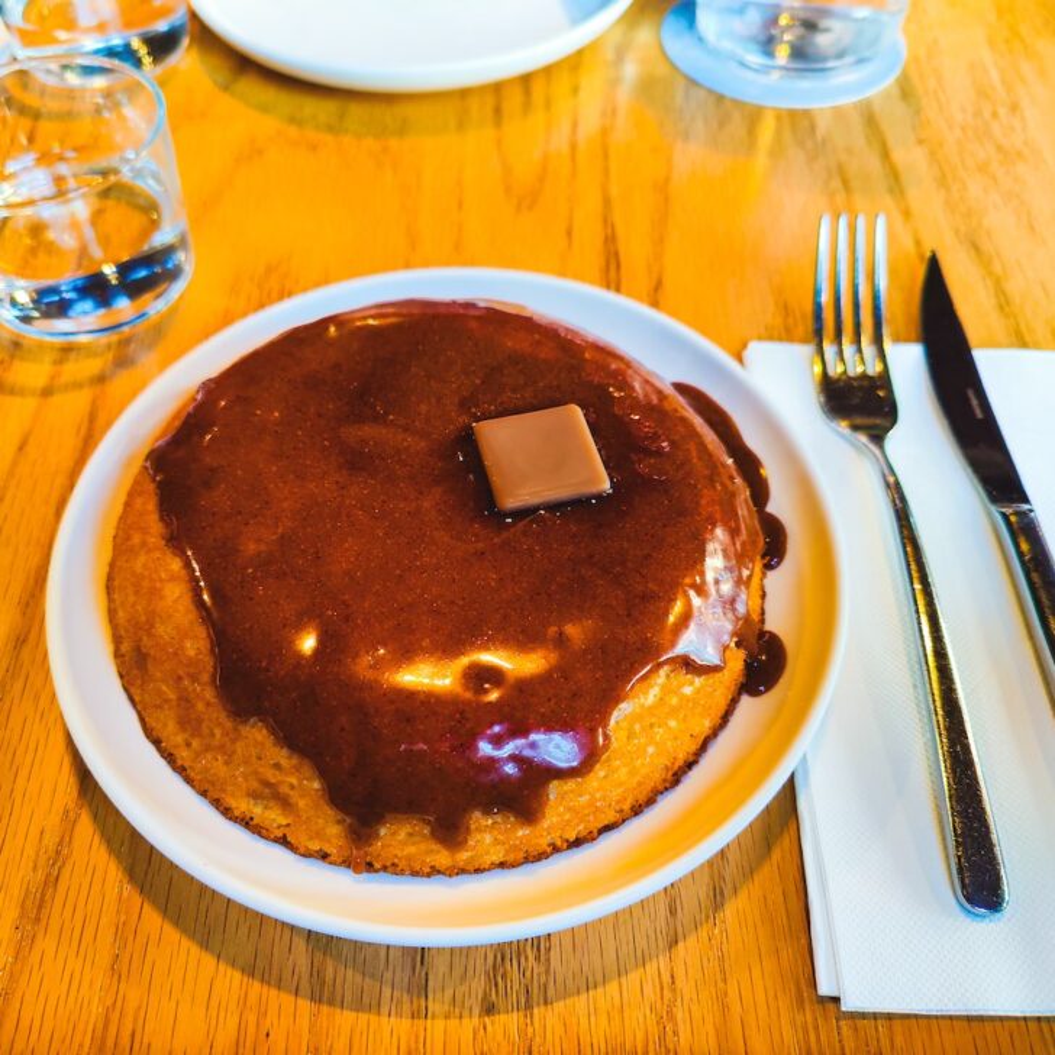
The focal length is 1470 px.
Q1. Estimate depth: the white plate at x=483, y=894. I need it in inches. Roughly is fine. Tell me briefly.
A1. Looks like 14 inches.

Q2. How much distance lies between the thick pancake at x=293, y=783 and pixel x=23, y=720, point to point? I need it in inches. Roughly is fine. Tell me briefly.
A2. Somewhere around 3 inches.

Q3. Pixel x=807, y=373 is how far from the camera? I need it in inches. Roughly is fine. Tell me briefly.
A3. The depth is 18 inches.

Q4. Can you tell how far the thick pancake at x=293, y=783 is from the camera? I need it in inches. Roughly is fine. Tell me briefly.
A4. The depth is 14 inches.

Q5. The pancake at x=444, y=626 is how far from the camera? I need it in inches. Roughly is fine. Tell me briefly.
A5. 14 inches from the camera.

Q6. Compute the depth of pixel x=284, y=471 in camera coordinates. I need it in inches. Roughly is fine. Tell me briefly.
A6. 15 inches or so.

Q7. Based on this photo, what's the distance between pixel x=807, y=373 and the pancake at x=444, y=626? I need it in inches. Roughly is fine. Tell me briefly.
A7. About 7 inches, straight-line.

